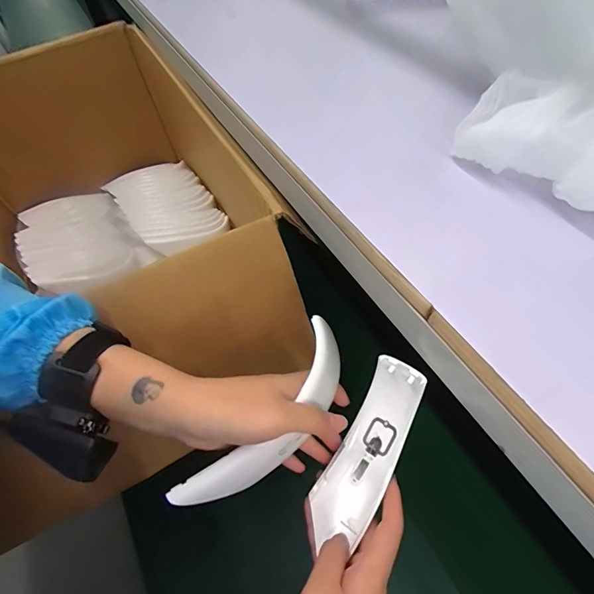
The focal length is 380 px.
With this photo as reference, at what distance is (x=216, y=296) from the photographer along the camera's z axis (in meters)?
0.355

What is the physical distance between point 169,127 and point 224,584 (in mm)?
1070

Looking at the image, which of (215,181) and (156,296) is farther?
(215,181)

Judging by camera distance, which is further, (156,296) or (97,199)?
(97,199)

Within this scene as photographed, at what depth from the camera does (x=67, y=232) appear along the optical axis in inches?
32.40

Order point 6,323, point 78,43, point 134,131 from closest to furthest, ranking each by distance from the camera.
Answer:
point 6,323, point 78,43, point 134,131

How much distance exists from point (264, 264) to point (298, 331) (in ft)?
0.263

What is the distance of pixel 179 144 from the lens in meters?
1.141

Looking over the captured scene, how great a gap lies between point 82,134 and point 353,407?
39.79 inches

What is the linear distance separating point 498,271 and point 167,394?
740mm

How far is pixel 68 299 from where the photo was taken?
281 mm

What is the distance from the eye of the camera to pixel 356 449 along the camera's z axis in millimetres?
330

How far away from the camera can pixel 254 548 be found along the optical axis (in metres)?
0.590

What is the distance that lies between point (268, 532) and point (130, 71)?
98.8 cm

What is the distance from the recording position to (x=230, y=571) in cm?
57.5

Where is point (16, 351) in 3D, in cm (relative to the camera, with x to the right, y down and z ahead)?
(-18.6, 3.6, 24.9)

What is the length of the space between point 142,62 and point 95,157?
1.076ft

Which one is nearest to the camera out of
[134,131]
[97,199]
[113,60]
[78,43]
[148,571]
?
[148,571]

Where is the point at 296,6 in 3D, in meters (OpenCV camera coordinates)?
(-0.001, -0.649, 0.840)

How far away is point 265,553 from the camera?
58.0 centimetres

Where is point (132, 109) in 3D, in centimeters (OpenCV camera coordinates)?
(-42.5, -48.5, 97.3)

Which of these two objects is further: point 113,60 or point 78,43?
point 113,60

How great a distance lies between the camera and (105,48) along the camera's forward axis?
76.1cm
